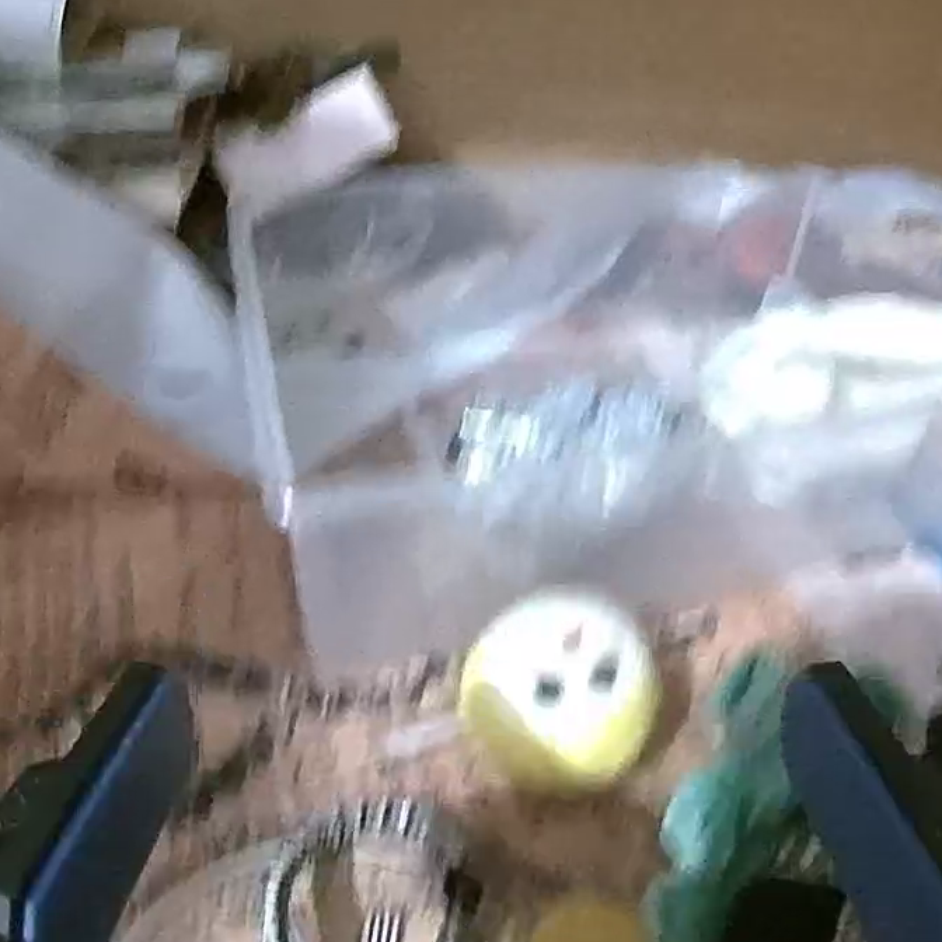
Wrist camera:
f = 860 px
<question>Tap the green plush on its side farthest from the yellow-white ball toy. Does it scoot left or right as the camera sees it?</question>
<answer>left</answer>
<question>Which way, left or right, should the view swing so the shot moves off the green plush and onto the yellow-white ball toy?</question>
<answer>left</answer>
